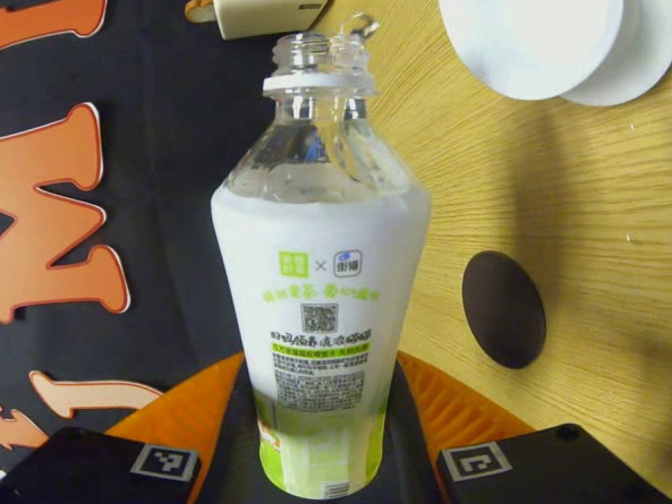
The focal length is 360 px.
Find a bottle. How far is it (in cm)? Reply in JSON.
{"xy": [320, 202], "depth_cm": 7.6}
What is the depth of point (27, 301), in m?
0.411
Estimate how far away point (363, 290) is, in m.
0.081
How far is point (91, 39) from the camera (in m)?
0.415
